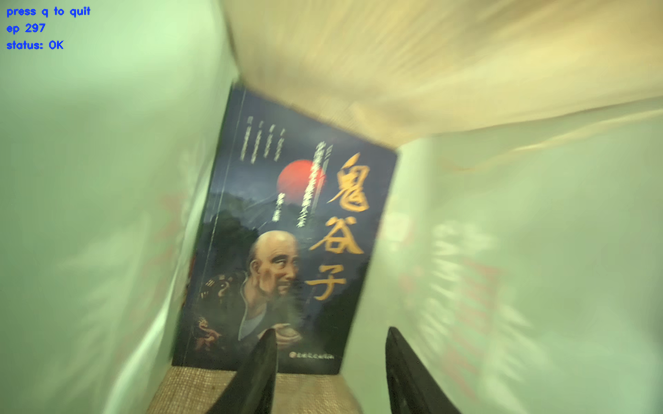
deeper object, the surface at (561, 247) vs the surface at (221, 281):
The surface at (221, 281)
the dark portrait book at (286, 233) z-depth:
20 centimeters
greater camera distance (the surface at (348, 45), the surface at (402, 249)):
The surface at (402, 249)
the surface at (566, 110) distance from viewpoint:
10 centimeters
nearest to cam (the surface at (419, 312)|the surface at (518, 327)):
The surface at (518, 327)
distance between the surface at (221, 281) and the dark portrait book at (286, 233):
6 centimeters
